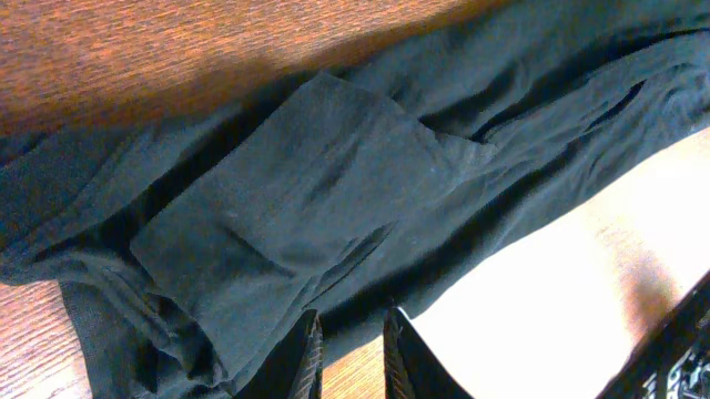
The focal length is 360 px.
Do we move right or left to line up with the cloth at column 324, row 200?
left
What advance is still needed to bring the fingertips level with the cloth at column 324, row 200?
approx. 78 millimeters
